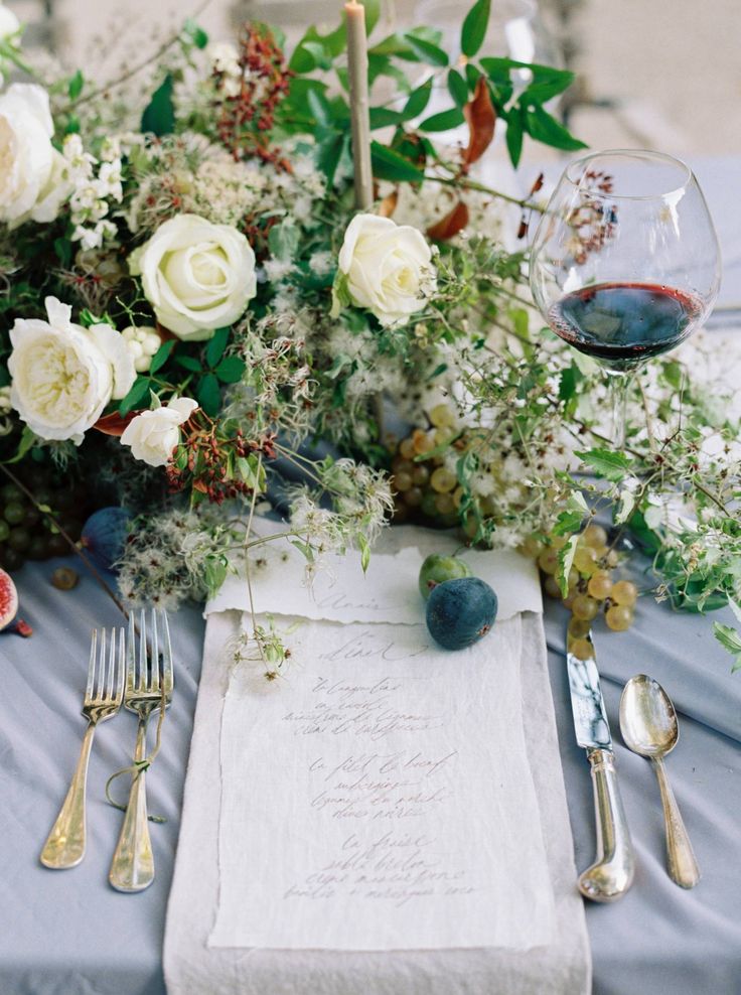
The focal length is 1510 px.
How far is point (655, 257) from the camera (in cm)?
92.5
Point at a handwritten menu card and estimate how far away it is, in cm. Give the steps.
Location: (382, 795)
Endpoints: (376, 559), (394, 949)
Apparent span = sqrt((394 - 376)^2 + (949 - 559)^2) = 390 px
True span ≈ 22.1 cm
Distance from the camera = focal length * true span / apparent span = 1510 * 22.1 / 390 = 85.6 cm
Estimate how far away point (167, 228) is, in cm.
98.9
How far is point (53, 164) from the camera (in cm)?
102.0
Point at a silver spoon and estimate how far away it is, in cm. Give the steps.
Location: (654, 744)
Endpoints: (638, 674), (689, 887)
Apparent span = sqrt((689 - 638)^2 + (887 - 674)^2) = 219 px
True span ≈ 13.0 cm
Distance from the camera = focal length * true span / apparent span = 1510 * 13.0 / 219 = 89.6 cm
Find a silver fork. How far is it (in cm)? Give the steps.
Location: (142, 703)
Endpoints: (130, 890), (152, 608)
Apparent span = sqrt((152 - 130)^2 + (890 - 608)^2) = 283 px
True span ≈ 16.1 cm
Distance from the camera = focal length * true span / apparent span = 1510 * 16.1 / 283 = 85.9 cm
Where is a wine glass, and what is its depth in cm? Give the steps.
Location: (624, 262)
Endpoints: (616, 445), (630, 149)
Apparent span = sqrt((630 - 616)^2 + (445 - 149)^2) = 296 px
True span ≈ 18.3 cm
Distance from the camera = focal length * true span / apparent span = 1510 * 18.3 / 296 = 93.4 cm
